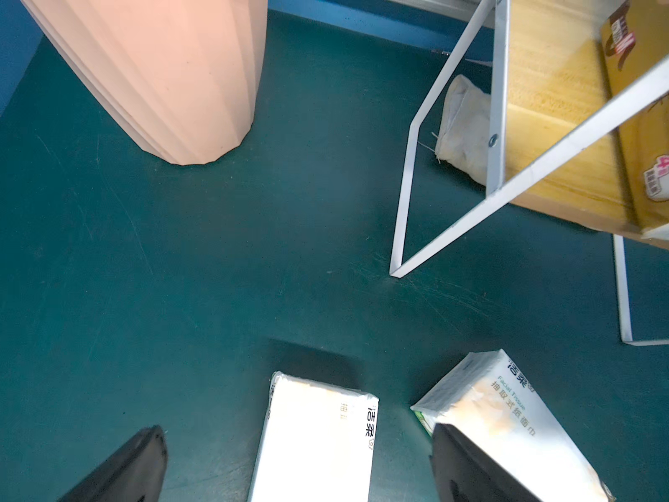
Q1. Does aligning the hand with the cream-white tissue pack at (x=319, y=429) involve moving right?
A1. Yes

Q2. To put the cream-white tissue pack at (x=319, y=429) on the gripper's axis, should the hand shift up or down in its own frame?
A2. Down

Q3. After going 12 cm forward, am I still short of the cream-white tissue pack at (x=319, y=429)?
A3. No

